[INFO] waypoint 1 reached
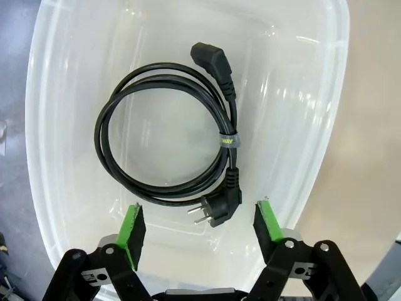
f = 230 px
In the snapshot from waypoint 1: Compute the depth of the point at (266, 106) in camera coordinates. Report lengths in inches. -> 9.3 inches
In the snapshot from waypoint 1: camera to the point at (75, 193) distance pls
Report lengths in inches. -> 8.7 inches
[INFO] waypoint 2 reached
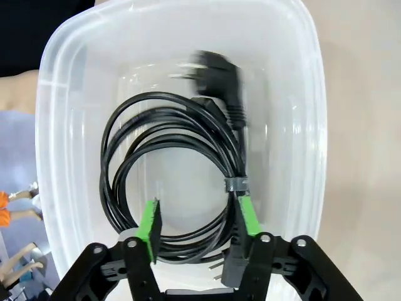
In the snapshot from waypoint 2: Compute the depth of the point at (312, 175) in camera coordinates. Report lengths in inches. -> 4.5 inches
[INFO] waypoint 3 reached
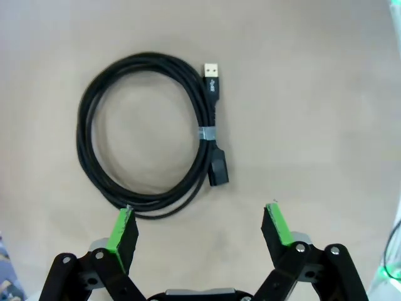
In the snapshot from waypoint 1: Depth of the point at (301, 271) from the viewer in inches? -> 3.7 inches
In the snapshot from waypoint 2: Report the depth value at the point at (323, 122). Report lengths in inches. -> 4.2 inches
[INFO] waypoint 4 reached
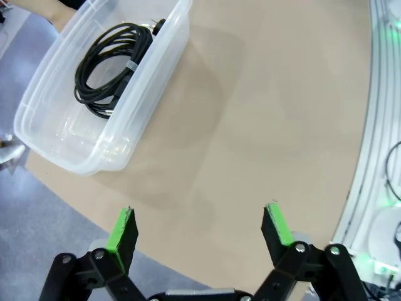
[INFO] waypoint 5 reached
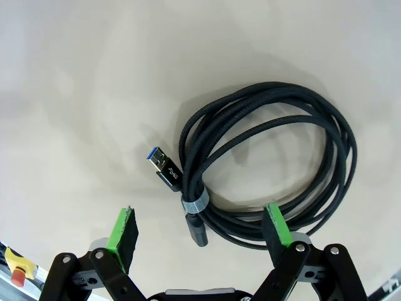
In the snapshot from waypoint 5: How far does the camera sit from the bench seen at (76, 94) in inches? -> 5.4 inches
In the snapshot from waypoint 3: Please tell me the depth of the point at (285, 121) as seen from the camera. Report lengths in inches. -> 8.0 inches
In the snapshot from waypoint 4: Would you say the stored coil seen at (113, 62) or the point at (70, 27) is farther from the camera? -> the stored coil seen at (113, 62)
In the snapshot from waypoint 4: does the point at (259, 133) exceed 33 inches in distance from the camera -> no
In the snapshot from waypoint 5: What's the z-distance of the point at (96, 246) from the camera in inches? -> 4.0 inches
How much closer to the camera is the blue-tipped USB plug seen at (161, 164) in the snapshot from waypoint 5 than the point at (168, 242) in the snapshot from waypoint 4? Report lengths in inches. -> 7.1 inches
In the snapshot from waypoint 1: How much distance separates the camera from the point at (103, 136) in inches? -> 8.9 inches
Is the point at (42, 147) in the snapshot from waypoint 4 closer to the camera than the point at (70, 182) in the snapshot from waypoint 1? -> no
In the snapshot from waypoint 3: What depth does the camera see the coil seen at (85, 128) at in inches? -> 8.3 inches
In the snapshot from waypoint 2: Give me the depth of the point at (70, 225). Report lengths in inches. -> 7.7 inches
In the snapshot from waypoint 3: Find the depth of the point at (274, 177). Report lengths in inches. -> 8.3 inches
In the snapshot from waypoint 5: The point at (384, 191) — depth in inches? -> 7.5 inches
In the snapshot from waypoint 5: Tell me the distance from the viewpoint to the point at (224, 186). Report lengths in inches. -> 6.8 inches
